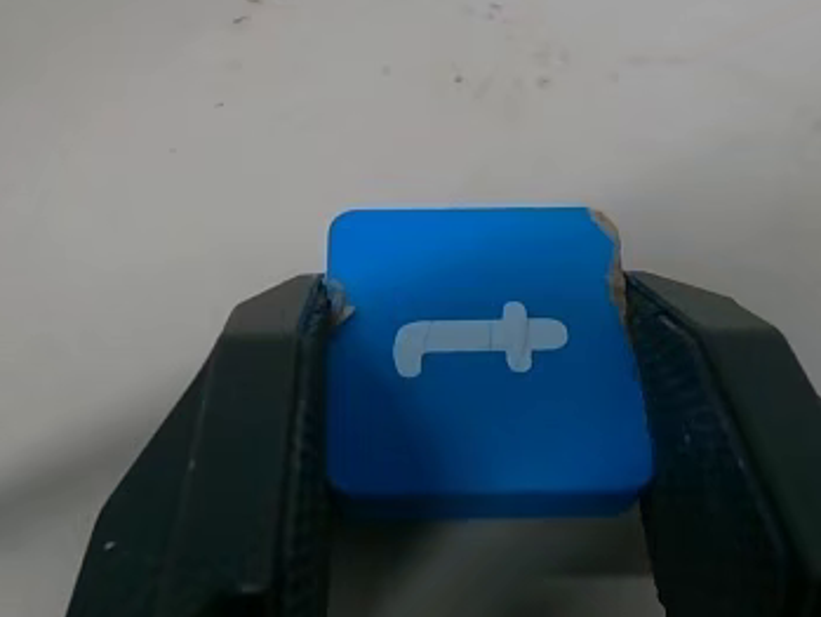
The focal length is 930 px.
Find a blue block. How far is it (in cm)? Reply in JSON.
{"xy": [483, 394], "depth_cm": 8.8}
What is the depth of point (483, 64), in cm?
12.8
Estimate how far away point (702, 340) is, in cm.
7.7
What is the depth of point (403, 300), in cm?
9.0
